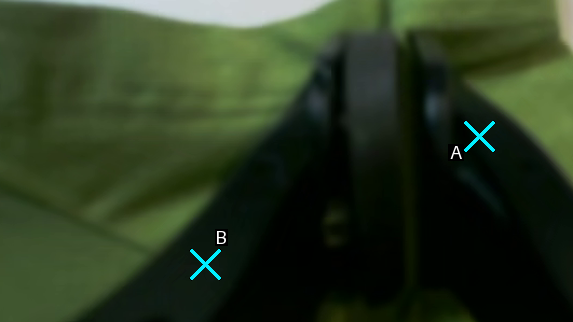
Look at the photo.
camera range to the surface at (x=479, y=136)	8.7 centimeters
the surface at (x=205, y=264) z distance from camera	7.1 centimeters
